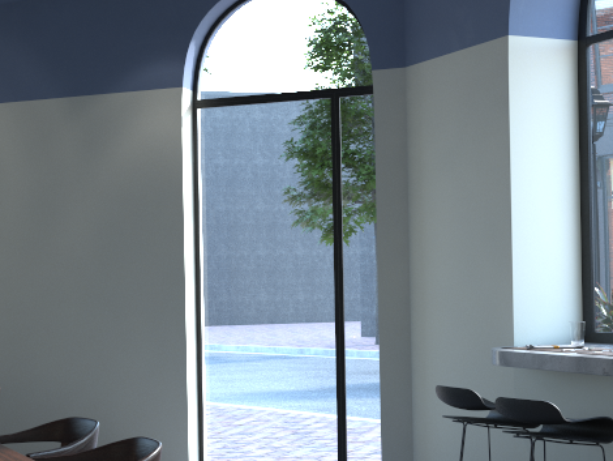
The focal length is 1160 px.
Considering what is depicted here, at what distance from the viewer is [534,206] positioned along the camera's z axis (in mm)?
6508

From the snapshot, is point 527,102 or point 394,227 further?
point 394,227

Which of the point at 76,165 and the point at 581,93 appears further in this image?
the point at 76,165

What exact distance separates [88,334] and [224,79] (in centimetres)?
198

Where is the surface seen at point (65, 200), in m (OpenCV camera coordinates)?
(-1.67, -0.21, 7.93)

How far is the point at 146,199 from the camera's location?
25.5ft

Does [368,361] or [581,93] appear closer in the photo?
[581,93]

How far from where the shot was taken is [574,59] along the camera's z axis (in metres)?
6.69

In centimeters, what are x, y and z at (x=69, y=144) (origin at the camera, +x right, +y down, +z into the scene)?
(-164, -60, 794)

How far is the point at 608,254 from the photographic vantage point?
21.3 feet

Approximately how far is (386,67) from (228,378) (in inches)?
90.2

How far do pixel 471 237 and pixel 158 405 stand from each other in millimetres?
2434

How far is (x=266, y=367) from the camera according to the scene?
7.72 m

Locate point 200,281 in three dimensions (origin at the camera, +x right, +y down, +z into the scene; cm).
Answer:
(-72, 35, 785)

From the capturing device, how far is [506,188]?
21.2ft

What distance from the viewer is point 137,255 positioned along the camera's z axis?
777 centimetres

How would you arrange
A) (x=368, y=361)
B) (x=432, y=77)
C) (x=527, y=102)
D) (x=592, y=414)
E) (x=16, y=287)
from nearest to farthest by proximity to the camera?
(x=592, y=414)
(x=527, y=102)
(x=432, y=77)
(x=368, y=361)
(x=16, y=287)

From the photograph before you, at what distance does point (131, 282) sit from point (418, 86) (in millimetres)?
2299

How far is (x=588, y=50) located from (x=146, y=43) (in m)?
2.88

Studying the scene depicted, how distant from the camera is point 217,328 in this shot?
25.7 ft

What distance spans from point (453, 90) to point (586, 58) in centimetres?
75

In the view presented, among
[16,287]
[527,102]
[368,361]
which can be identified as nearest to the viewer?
[527,102]

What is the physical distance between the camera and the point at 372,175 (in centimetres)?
757
